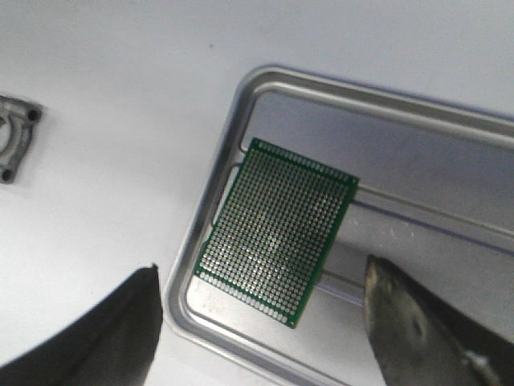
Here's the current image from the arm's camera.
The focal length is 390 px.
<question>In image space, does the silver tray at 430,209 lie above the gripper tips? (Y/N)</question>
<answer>Y</answer>
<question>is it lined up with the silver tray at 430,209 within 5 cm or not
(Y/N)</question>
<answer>N</answer>
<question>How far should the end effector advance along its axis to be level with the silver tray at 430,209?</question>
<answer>~7.3 cm</answer>
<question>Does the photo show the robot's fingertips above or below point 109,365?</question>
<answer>above</answer>
